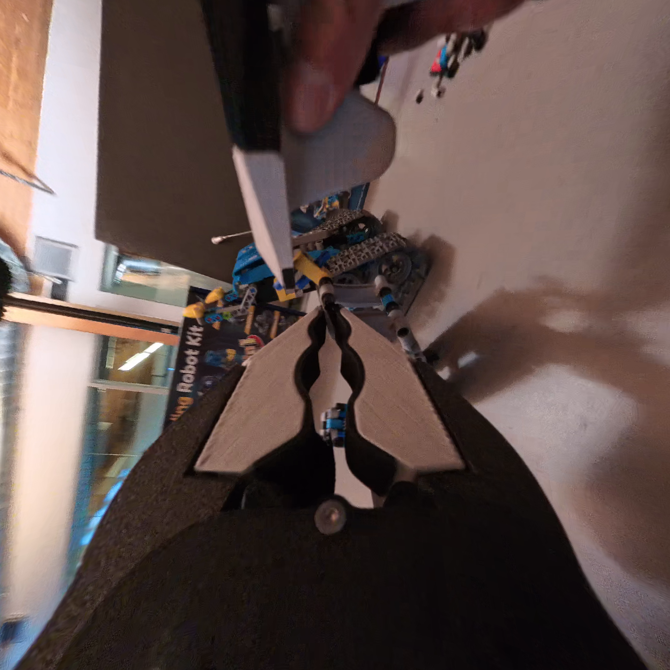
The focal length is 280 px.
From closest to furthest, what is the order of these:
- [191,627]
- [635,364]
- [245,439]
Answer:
[191,627], [245,439], [635,364]

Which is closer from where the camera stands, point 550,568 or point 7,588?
point 550,568

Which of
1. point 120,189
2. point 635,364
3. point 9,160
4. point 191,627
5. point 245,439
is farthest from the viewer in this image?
point 9,160

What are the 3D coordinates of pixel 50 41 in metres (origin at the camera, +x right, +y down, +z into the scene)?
(-2.695, -2.784, 2.662)

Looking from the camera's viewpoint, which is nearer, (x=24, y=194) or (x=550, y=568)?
(x=550, y=568)

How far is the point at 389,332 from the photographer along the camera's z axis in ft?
0.560

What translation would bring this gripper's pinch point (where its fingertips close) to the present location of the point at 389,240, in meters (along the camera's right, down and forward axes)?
(0.046, -0.065, 0.083)

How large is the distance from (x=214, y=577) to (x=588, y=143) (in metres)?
0.213

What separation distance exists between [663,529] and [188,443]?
0.485ft

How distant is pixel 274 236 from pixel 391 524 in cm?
10.3

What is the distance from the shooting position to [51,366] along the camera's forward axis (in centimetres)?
312.8

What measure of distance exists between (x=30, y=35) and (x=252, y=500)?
4.752 m

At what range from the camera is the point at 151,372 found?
12.910 feet

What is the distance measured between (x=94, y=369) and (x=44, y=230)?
61.37 inches

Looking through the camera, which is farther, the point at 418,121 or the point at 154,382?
the point at 154,382

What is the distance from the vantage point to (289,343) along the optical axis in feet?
0.342

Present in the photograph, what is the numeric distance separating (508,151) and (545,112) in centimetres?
2.4

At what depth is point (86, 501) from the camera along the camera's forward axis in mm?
3754

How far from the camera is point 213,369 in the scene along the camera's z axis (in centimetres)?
44.1

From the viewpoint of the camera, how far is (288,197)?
0.357 feet

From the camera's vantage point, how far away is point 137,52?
396 millimetres

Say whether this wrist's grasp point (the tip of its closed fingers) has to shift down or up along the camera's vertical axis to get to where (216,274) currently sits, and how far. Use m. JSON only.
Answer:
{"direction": "up", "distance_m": 0.087}

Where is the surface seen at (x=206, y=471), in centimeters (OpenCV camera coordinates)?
(-2.9, 3.1, 6.3)

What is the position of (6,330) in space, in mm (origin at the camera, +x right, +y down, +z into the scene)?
(-2766, -37, 2364)

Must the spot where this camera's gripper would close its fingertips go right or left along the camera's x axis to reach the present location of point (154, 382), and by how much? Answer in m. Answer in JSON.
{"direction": "left", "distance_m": 2.526}

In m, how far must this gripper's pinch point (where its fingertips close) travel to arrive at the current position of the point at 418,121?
0.286

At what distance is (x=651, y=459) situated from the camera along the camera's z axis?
0.315 feet
